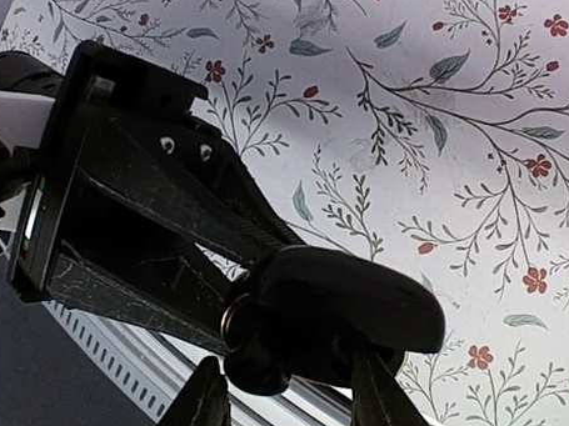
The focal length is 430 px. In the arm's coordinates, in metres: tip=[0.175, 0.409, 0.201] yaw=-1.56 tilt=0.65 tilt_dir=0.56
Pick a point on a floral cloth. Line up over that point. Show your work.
Floral cloth: pixel (429, 73)
Where the gripper would land: (289, 371)
Offset right in the image ≈ 0.031 m
Offset up in the image ≈ 0.122 m
Image right, in the arm's axes = (cos(yaw), sin(yaw)) = (cos(-1.56), sin(-1.56)) = (0.011, -1.000)
Image up, in the arm's axes = (-sin(yaw), cos(yaw)) = (1.000, 0.011)
Move = offset right × image right + offset up × image up = 0.031 × (0.011, -1.000) + 0.122 × (1.000, 0.011) = (0.122, -0.030) m
New position = tip + move = (0.175, 0.409) + (0.122, -0.030) = (0.297, 0.379) m
Distance to move = √(0.122² + (-0.030)²) = 0.126 m
Lined up before moving (within 0.02 m)? 0.126 ≥ 0.02, so no
